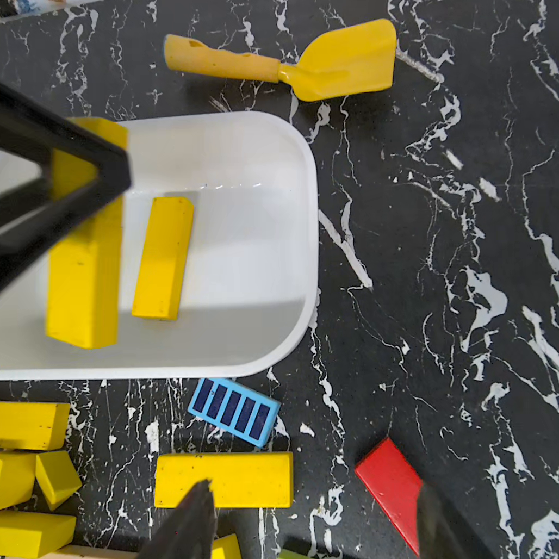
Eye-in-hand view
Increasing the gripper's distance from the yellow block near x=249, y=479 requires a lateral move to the right.
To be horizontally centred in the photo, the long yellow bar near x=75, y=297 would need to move right.
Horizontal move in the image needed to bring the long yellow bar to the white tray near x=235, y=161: right.
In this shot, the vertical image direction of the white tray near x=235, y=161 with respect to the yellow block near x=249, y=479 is up.
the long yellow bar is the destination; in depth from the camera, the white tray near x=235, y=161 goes closer
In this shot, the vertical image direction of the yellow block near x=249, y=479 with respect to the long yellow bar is down.
